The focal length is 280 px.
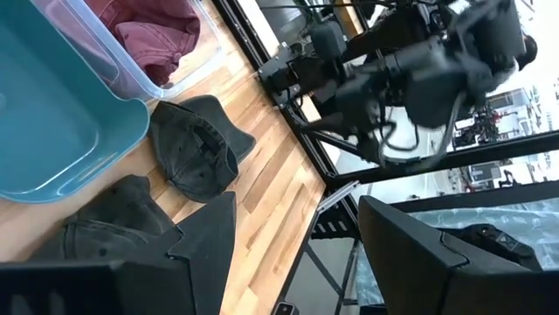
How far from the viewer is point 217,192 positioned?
521mm

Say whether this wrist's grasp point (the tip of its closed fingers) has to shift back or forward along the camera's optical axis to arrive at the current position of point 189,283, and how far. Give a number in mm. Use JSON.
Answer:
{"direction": "back", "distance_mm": 49}

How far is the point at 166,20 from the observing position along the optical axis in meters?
0.445

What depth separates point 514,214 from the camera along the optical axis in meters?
2.517

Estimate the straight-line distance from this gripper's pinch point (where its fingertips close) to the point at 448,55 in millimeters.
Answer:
280

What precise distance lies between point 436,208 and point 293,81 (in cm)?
262.4

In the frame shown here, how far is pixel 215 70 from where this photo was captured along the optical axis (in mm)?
657

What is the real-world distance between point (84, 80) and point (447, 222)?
3.064 m

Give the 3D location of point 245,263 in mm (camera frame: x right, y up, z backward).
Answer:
(-76, -223, -606)

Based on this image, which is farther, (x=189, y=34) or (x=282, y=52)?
(x=282, y=52)

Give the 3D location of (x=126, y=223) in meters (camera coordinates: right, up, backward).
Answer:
(-0.220, -0.090, -0.397)

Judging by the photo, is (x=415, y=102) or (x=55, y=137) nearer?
(x=415, y=102)

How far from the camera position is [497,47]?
0.976ft

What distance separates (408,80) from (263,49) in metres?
0.573

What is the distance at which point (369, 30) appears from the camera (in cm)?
62.3

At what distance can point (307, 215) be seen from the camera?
2.702 feet

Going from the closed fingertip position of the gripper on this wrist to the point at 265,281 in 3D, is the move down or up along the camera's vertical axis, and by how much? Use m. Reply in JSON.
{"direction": "down", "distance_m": 0.256}

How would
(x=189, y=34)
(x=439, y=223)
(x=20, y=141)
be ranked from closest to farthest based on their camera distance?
1. (x=20, y=141)
2. (x=189, y=34)
3. (x=439, y=223)

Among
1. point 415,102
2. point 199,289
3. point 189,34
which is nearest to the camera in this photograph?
point 199,289

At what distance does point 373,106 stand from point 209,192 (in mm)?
337

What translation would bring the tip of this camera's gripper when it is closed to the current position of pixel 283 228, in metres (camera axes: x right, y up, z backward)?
(-0.005, -0.158, -0.617)

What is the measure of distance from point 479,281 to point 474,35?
0.340 meters

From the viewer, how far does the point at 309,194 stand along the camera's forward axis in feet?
2.804

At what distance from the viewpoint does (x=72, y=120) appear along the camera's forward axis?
405 millimetres

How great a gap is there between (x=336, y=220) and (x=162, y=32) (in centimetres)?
81.9

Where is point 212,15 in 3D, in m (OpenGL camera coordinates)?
(-0.169, 0.353, -0.689)

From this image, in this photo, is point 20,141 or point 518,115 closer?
point 20,141
